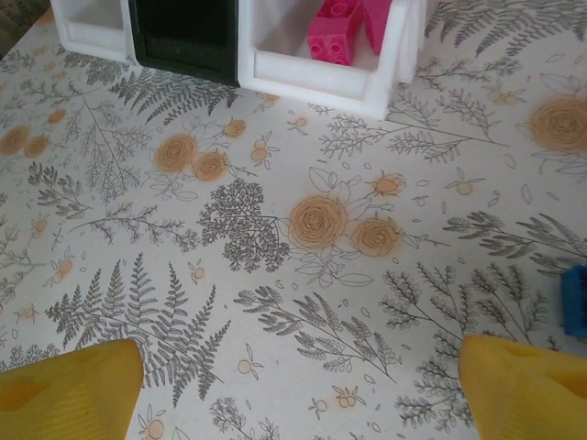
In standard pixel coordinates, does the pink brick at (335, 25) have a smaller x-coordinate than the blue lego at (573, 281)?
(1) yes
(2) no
(1)
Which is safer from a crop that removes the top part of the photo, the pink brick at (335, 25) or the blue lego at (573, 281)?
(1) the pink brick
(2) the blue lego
(2)
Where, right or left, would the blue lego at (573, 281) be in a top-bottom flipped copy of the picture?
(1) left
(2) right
(2)
